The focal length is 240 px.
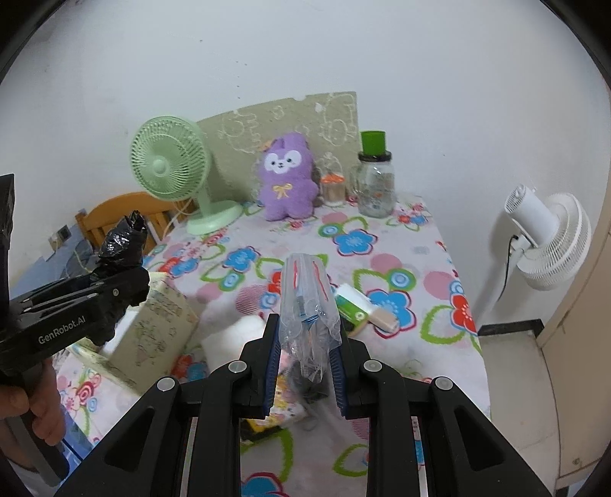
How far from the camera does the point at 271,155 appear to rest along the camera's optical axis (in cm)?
53.1

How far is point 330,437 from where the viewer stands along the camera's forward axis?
18.3cm

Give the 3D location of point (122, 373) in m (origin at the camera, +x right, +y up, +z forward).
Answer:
(-0.197, -0.121, 0.177)

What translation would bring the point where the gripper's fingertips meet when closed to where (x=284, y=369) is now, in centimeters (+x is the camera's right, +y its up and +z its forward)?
(-2.1, -7.1, 9.1)

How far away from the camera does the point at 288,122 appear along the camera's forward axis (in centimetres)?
53.5

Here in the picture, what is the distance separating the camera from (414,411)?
6.4cm

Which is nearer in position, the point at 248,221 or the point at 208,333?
the point at 208,333

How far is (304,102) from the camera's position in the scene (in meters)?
0.494

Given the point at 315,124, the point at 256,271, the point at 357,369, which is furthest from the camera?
the point at 315,124

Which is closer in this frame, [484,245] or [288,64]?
[288,64]

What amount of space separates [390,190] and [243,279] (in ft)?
1.134

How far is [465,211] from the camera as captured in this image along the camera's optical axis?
56.6cm

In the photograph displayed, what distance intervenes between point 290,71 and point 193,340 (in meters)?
0.616

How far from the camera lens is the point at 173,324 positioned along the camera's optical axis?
0.275m

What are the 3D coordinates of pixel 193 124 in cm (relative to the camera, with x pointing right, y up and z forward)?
(-23.3, 29.0, 39.5)

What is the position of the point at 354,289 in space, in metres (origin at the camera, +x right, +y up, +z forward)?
(0.070, -0.038, 0.317)

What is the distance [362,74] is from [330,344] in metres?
0.595

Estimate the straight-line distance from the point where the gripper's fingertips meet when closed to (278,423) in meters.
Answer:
0.133

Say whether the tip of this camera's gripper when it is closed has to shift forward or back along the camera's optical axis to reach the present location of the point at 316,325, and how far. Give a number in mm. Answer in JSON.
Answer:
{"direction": "back", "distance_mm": 29}

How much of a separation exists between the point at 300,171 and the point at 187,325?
1.315ft

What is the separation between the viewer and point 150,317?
0.235 meters

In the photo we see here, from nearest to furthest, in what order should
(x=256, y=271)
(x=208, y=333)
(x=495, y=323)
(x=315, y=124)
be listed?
(x=208, y=333) → (x=256, y=271) → (x=315, y=124) → (x=495, y=323)

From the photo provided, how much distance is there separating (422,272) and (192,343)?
0.367 metres

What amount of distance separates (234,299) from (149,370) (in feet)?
0.584

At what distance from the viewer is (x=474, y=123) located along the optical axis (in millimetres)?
410

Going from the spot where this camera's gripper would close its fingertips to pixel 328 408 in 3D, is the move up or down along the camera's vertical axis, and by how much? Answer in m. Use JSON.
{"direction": "down", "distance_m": 0.114}
